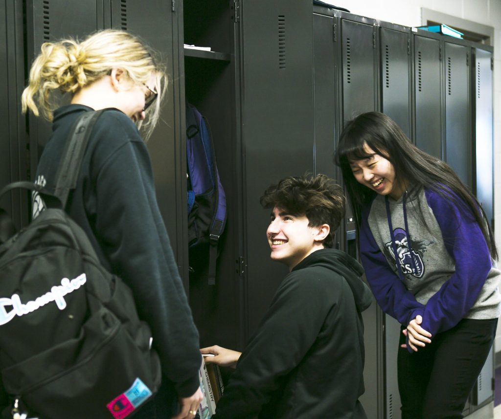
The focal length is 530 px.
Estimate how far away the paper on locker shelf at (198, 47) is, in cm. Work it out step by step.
Edge pixels: (183, 46), (211, 49)
Physical size ≈ 10.7 cm
Size in pixels = √((211 − 183)² + (49 − 46)²) = 28 px
Distance from the camera = focal length × physical size / size in pixels = 530 × 10.7 / 28 = 202.5 cm
